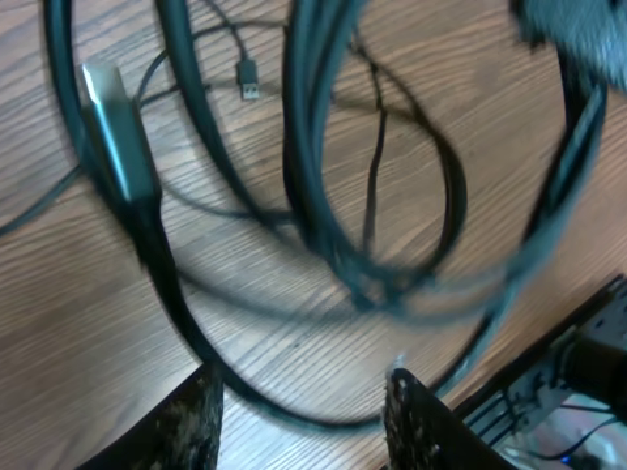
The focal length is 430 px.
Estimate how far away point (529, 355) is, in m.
0.490
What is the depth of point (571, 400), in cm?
49.7
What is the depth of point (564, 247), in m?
0.509
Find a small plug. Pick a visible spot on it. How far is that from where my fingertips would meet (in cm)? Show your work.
Where the fingertips would meet: pixel (306, 385), depth ≈ 9.5 cm
Small plug: pixel (247, 67), depth ≈ 34.6 cm
Forward = object depth - fingertip depth = 34.6 - 9.5 = 25.1 cm
Right of the fingertips ≈ -5.1 cm
Down from the fingertips ≈ -17.1 cm
Total distance = √(forward² + right² + down²) = √(25.1² + (-5.1)² + (-17.1)²) = 30.8 cm
